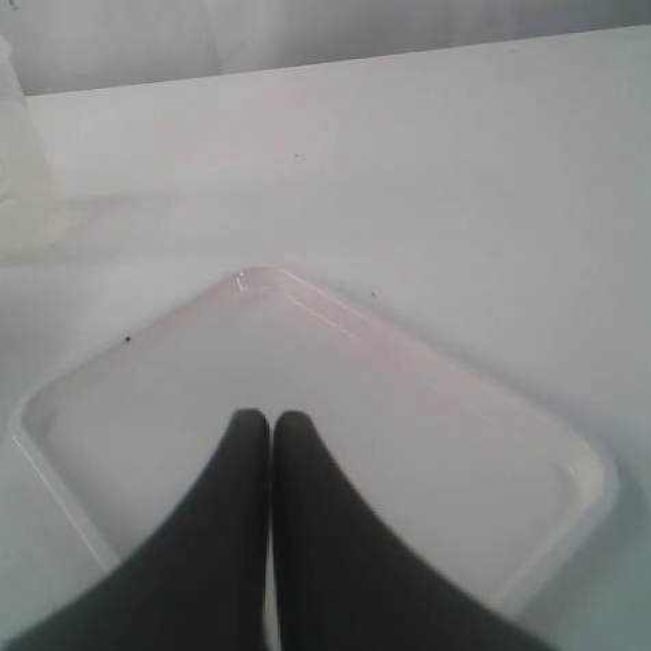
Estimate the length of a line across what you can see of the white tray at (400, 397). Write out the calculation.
Real size ≈ 27.7 cm
Edge pixels: (25, 399), (613, 466)
Size in the image = √((613 − 25)² + (466 − 399)²) = 592 px
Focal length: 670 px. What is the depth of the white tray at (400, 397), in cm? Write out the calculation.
Distance from the camera = focal length × real size ÷ size in the image = 670 × 27.7 ÷ 592 = 31.3 cm
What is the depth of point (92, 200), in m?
0.556
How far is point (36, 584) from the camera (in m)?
0.281
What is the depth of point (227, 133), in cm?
62.1
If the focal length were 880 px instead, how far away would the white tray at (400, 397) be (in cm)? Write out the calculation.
Distance from the camera = focal length × real size ÷ size in the image = 880 × 27.7 ÷ 592 = 41.2 cm
